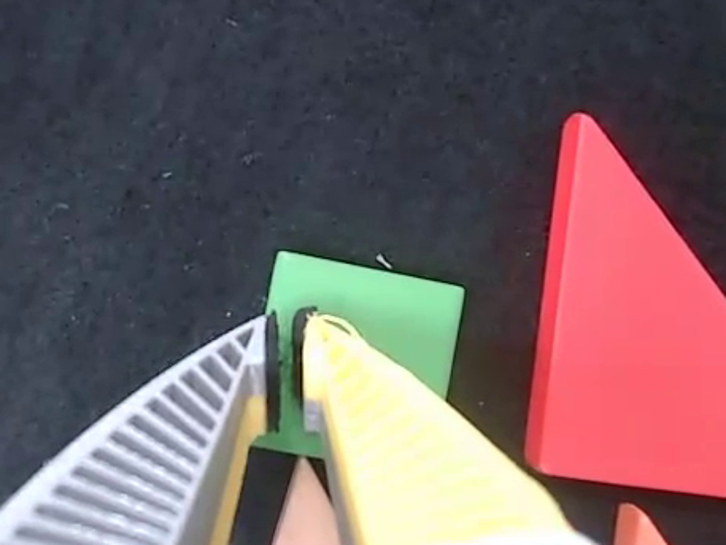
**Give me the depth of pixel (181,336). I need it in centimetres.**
13.3 cm.

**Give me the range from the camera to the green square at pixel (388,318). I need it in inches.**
5.1 in.

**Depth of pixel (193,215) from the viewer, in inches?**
5.2 in.

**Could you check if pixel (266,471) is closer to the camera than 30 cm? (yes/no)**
Yes.

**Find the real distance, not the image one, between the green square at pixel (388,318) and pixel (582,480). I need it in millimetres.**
50 mm.

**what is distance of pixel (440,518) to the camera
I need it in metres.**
0.083 m.

